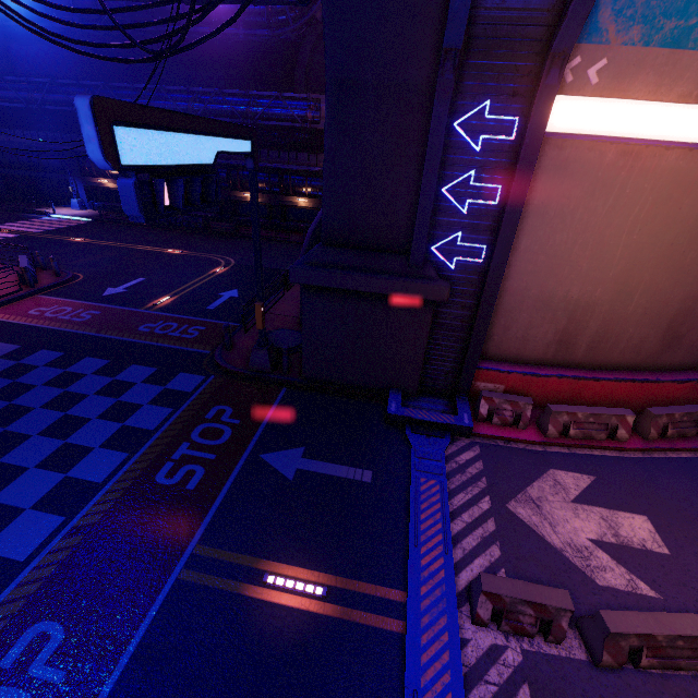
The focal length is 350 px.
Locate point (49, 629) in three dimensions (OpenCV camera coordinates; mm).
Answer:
(-4822, 4523, 5621)

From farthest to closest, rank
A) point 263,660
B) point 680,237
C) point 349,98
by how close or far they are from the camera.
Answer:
point 680,237
point 349,98
point 263,660

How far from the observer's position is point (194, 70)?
38.2 m

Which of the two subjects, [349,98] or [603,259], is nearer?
[349,98]

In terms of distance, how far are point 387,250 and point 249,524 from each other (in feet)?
25.1

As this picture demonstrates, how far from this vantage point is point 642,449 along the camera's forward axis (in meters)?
10.2

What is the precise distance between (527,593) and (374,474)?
3.89m

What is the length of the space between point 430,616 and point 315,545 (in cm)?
243

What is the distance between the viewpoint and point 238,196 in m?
32.8

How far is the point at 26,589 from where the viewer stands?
6.09 meters

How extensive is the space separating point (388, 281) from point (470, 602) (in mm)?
7250

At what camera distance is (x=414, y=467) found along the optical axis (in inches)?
355

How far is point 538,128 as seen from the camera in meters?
7.72

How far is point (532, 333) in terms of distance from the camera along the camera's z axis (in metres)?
10.9

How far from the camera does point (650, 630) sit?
5.47 m

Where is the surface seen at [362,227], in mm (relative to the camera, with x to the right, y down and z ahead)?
(377, -3359, 9641)

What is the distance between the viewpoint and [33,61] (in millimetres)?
33469

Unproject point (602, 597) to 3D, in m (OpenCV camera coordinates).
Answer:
(4.82, 4.72, 6.64)

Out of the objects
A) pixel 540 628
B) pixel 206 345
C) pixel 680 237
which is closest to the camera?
pixel 540 628

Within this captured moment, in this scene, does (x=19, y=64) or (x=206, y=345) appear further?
(x=19, y=64)

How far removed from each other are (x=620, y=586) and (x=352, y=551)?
17.3 feet

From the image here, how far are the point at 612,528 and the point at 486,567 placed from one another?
3.39 meters

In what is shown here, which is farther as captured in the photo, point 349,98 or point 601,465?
point 601,465
